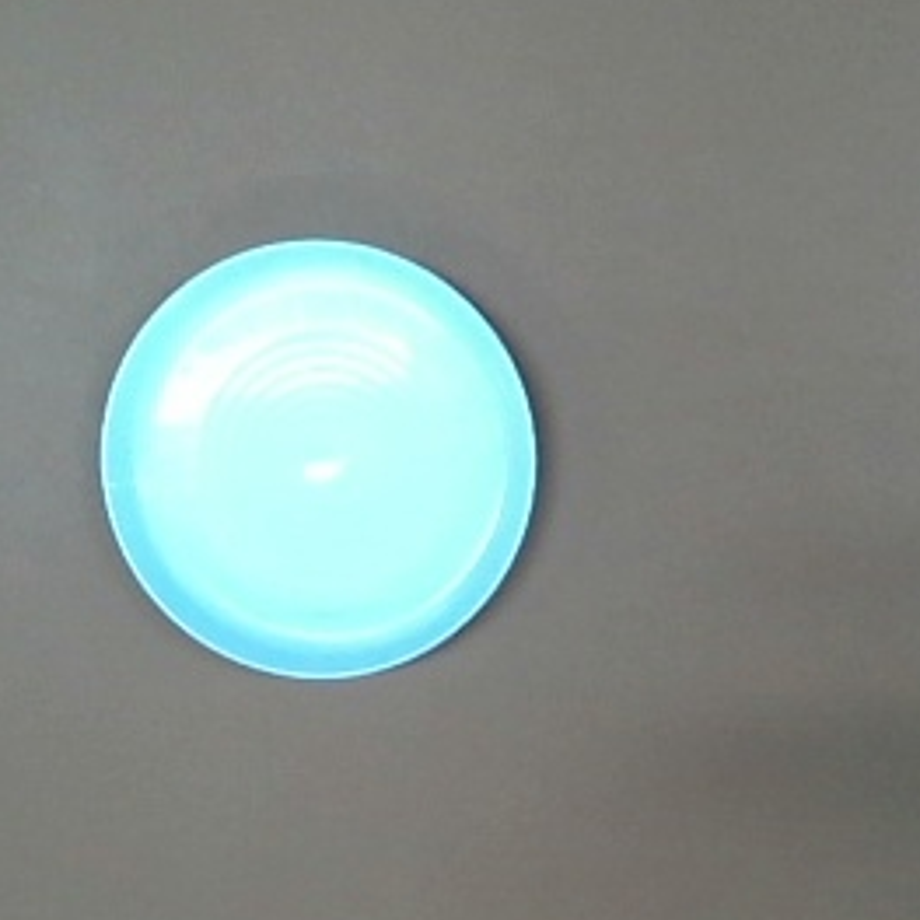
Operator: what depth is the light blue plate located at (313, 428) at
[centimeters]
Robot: The z-distance from the camera to the light blue plate located at (313, 428) is 58.6 cm.
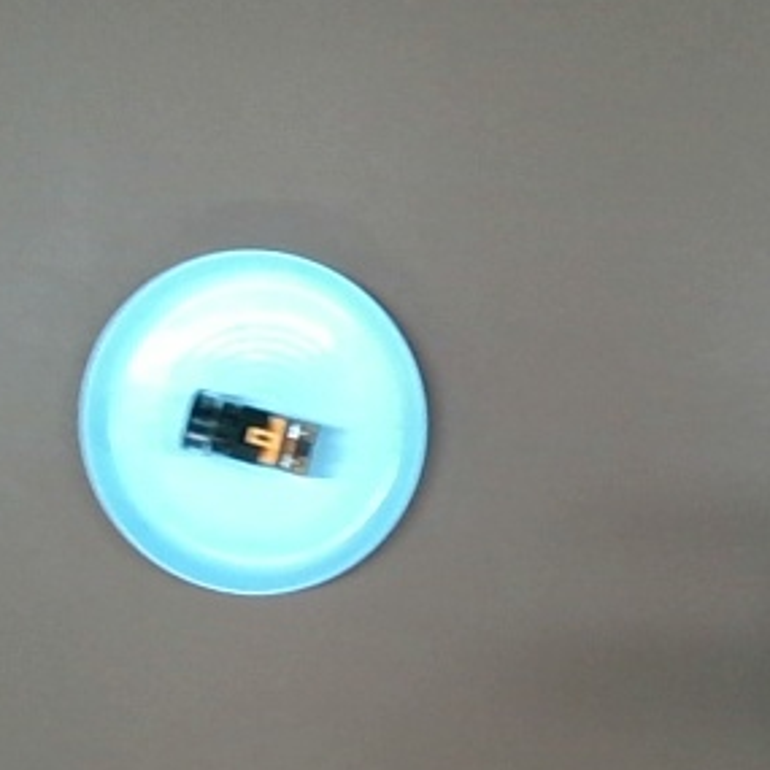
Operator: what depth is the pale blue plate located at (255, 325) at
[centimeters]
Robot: The z-distance from the camera to the pale blue plate located at (255, 325) is 57.0 cm.
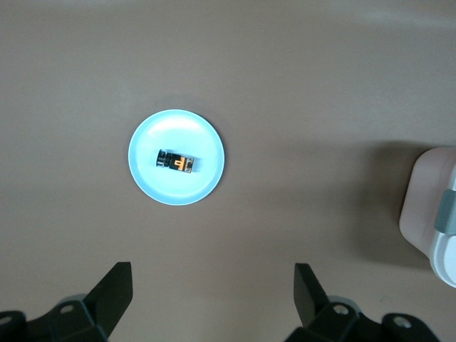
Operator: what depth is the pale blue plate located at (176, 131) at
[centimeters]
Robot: The z-distance from the camera to the pale blue plate located at (176, 131) is 53.4 cm.
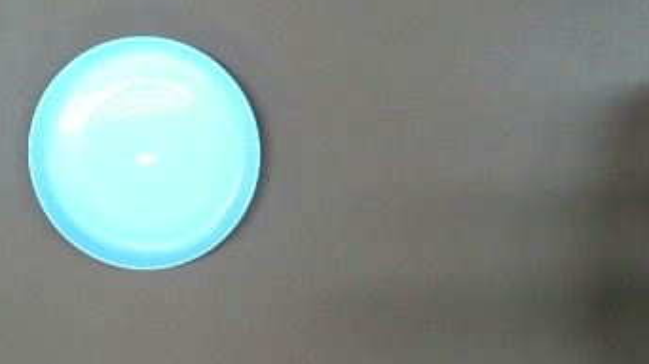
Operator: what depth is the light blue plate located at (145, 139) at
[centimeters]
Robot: The z-distance from the camera to the light blue plate located at (145, 139) is 59.6 cm.
